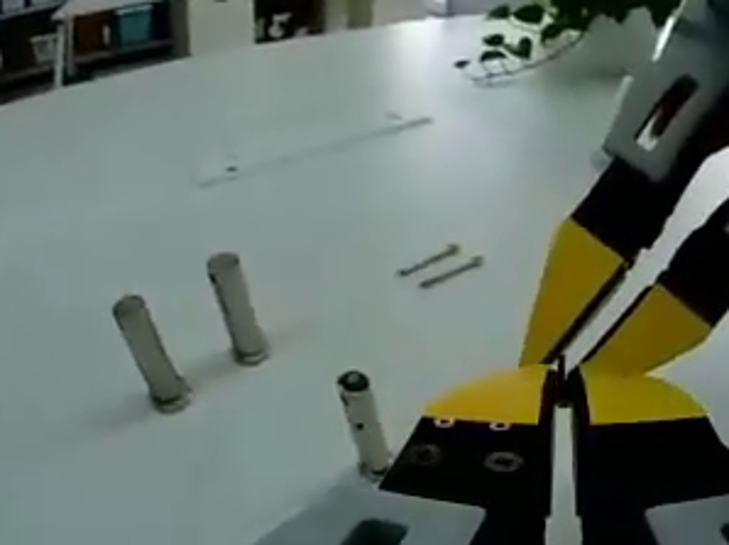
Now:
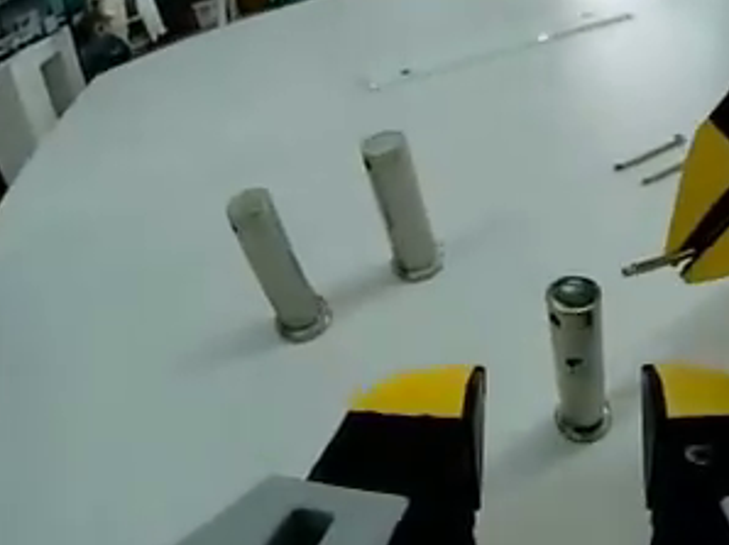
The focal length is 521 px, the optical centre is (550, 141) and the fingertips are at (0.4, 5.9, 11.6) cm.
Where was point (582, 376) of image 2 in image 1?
[368, 436]
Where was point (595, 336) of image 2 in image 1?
[372, 410]
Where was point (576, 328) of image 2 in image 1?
[359, 405]
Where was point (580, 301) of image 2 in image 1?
[358, 388]
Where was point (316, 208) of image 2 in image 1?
[169, 298]
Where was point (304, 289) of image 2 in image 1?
[170, 371]
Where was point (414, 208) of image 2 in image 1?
[245, 308]
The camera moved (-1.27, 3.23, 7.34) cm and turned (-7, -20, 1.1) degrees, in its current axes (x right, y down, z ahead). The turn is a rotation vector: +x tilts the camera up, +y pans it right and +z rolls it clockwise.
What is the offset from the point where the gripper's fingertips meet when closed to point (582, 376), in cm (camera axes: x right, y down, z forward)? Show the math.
Match in image 1: (368, 436)
Lens distortion: too large to triangulate
Depth: about 13.2 cm
Right of the camera: about 0.9 cm
Down from the camera: about 6.5 cm
From the fingertips = (right, down, depth) - fingertips = (0.9, 6.5, 13.2) - (0.4, 5.9, 11.6) = (0.5, 0.6, 1.6) cm
Would the fingertips close on that exact spot? no
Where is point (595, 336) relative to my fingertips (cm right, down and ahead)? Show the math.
Match in image 1: (372, 410)
Lens distortion: too large to triangulate
Depth: about 12.7 cm
Right of the camera: about 1.2 cm
Down from the camera: about 5.0 cm
From the fingertips = (right, down, depth) - fingertips = (1.2, 5.0, 12.7) - (0.4, 5.9, 11.6) = (0.8, -0.9, 1.1) cm
Would the fingertips close on that exact spot? maybe
